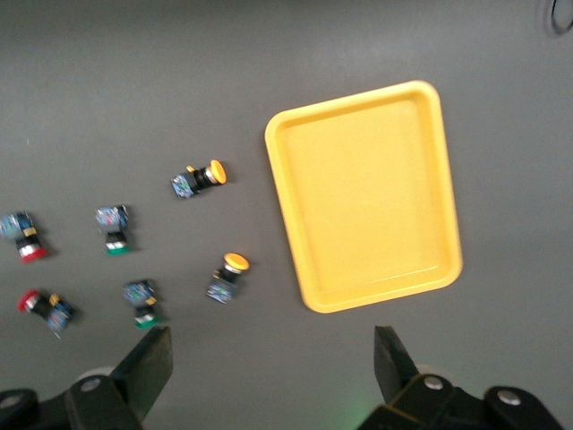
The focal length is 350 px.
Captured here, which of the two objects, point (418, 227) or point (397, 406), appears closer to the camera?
point (397, 406)

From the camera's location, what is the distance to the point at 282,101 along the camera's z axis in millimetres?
538

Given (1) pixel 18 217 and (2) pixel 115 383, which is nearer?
(2) pixel 115 383

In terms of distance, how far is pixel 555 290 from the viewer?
60.8 cm

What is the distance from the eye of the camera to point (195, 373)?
2.096ft

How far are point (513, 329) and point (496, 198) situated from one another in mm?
249

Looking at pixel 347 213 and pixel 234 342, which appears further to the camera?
pixel 234 342

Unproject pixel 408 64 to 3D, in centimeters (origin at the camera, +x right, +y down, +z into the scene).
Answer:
(18.3, -23.3, 52.7)

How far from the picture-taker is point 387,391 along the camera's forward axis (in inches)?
5.02

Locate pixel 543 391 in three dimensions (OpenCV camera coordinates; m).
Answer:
(0.482, 0.333, 0.652)

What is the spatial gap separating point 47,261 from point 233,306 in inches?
12.89

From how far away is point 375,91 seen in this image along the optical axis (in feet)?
1.675

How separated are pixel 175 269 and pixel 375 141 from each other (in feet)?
1.303

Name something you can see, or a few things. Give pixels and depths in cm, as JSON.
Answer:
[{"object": "empty yellow tray", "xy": [363, 193], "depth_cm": 56.7}]

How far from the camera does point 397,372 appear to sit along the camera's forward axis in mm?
114

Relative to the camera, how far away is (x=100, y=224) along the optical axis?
0.551 meters

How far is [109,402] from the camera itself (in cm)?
9.6

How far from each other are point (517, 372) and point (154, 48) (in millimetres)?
843
